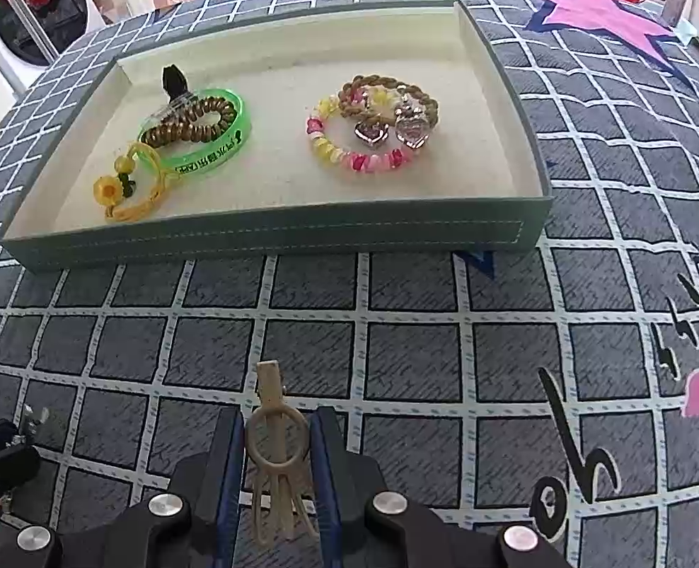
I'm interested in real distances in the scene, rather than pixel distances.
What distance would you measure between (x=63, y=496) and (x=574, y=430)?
21.6 cm

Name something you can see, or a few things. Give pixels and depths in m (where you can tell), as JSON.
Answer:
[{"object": "brown beaded bracelet", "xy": [200, 129]}, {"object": "yellow bracelet", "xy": [130, 184]}, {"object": "washing machine", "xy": [30, 1]}, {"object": "grey checked cloth", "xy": [426, 339], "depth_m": 0.171}, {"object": "beige ring hair clip", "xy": [274, 453]}]

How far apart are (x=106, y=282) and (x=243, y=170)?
98 millimetres

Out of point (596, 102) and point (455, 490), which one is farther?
point (596, 102)

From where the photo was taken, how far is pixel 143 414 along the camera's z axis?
164mm

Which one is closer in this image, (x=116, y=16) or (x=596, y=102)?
(x=596, y=102)

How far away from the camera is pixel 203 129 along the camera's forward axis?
9.44 inches

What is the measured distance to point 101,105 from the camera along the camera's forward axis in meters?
0.286

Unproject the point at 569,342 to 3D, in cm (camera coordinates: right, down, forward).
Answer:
(9.2, 2.2, 16.3)

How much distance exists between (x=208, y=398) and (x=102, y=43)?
0.498 m

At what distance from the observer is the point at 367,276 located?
0.624 ft

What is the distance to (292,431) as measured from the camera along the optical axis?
136 millimetres

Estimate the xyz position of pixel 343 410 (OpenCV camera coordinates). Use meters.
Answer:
(-0.002, 0.047, 0.159)

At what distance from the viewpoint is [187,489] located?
0.078 metres

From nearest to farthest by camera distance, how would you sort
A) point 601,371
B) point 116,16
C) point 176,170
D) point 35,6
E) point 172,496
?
1. point 172,496
2. point 601,371
3. point 176,170
4. point 35,6
5. point 116,16

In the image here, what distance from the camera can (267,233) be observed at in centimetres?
18.5

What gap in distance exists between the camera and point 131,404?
16.7cm

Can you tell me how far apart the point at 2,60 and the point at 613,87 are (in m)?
1.660
